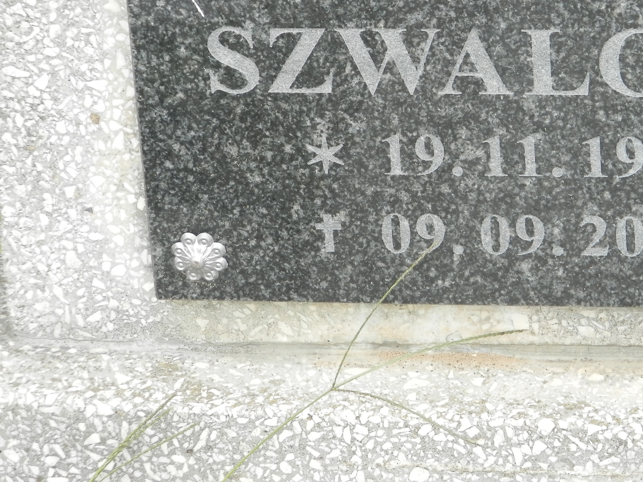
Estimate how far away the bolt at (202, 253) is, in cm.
244.7
